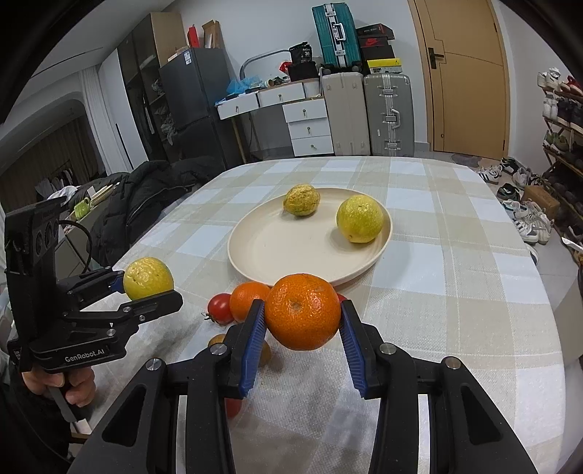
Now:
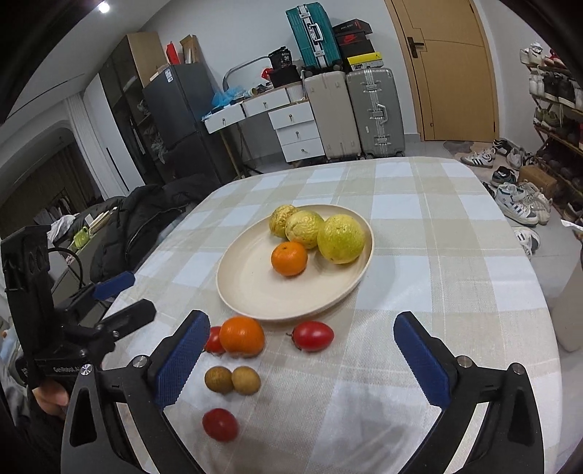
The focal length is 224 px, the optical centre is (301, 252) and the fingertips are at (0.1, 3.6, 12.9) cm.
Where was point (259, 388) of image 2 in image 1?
[268, 360]
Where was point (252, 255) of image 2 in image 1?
[264, 229]
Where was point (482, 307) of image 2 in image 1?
[492, 295]
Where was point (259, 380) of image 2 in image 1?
[269, 351]
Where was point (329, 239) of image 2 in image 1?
[350, 216]
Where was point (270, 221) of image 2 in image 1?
[285, 199]
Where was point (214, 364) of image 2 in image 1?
[219, 332]
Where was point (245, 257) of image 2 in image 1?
[258, 231]
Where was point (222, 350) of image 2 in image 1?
[229, 318]
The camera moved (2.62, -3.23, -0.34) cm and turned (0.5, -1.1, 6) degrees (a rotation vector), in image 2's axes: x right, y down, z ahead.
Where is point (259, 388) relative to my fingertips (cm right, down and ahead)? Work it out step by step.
In image 1: (268, 360)
Lens distortion: too large to triangulate
Estimated depth ≈ 19.2 cm
Right of the camera ≈ -4.3 cm
Down from the camera ≈ 13.6 cm
Offset = (right, down, depth) - fingertips = (-4.3, 13.6, 19.2) - (0.1, 3.6, 12.9) = (-4.4, 10.0, 6.3) cm
If I closed now, would that point be between the fingertips? no
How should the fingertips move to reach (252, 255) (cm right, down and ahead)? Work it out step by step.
In image 1: (264, 229)
Lens distortion: small
Without the rotation = (264, 229) rotated by (-0.5, 1.1, -6) degrees = (266, 235)
Parallax in y = 235 - 255 = -20 px
Pixels from centre = 235 - 252 = -17 px
Depth = (focal length × move down - pixels from centre × move ahead) / parallax = (224 × (-3.23) - (-17) × (-0.34)) / (-20) = (-723.52 - 5.78) / (-20) = -729.3 / (-20) = 36.5 cm
Right of the camera ≈ -8.2 cm
Down from the camera ≈ 0.4 cm
Offset = (right, down, depth) - fingertips = (-8.2, 0.4, 36.5) - (0.1, 3.6, 12.9) = (-8.3, -3.2, 23.6) cm
If I closed now, would that point be between the fingertips? no
